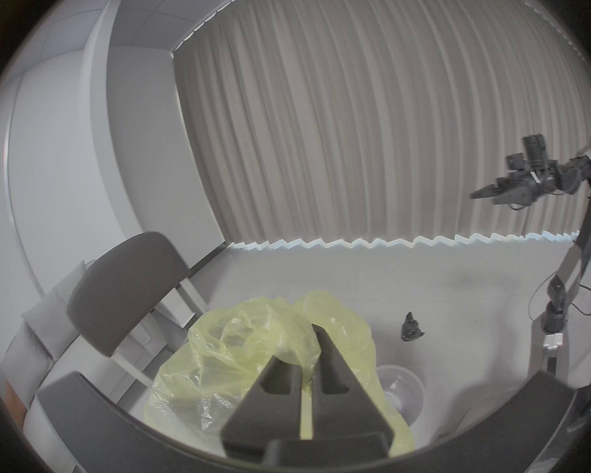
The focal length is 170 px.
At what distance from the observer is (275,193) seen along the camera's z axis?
1648 millimetres

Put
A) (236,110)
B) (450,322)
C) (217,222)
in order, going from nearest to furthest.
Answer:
(450,322), (236,110), (217,222)

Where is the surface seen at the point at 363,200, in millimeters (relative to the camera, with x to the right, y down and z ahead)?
(574, -304, 1350)

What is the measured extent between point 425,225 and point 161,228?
250.4 centimetres

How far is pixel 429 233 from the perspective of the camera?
1.22 meters

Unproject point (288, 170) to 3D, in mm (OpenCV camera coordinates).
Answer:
(-60, -595, 1461)

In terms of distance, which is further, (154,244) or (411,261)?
(411,261)

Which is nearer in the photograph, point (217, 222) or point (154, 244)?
point (154, 244)

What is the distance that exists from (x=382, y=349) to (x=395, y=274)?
0.58 meters

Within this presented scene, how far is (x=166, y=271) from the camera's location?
452mm

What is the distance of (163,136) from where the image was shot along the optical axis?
1438 mm

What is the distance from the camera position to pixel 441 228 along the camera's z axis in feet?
3.79

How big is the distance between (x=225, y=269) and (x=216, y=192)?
3.076 ft

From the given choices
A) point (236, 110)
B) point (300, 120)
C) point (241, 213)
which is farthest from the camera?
point (241, 213)

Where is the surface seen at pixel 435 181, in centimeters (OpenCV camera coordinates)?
(107.2, -43.1, 101.9)

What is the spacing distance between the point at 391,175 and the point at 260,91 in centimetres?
137.6

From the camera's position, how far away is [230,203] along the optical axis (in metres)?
1.91

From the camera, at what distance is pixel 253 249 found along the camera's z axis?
6.723 feet

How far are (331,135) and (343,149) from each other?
14.1cm

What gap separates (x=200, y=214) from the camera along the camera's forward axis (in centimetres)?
192.6

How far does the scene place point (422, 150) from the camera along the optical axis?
96.8 centimetres

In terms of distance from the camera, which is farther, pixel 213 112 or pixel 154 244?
pixel 213 112

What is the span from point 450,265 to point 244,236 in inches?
83.16
